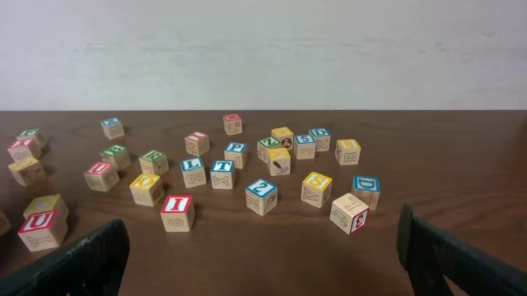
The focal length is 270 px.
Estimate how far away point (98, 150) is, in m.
0.48
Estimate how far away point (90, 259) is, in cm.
7.2
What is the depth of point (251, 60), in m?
0.57
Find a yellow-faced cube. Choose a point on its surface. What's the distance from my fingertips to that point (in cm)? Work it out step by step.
Where the fingertips would meet: at (260, 244), depth ≈ 9.5 cm
Yellow-faced cube: at (315, 194), depth ≈ 34.1 cm
Ahead = object depth - fingertip depth = 34.1 - 9.5 = 24.6 cm
Right of the fingertips ≈ 7.0 cm
Down from the fingertips ≈ 2.6 cm
Distance = sqrt(ahead^2 + right^2 + down^2) = sqrt(24.6^2 + 7.0^2 + 2.6^2) = 25.7 cm
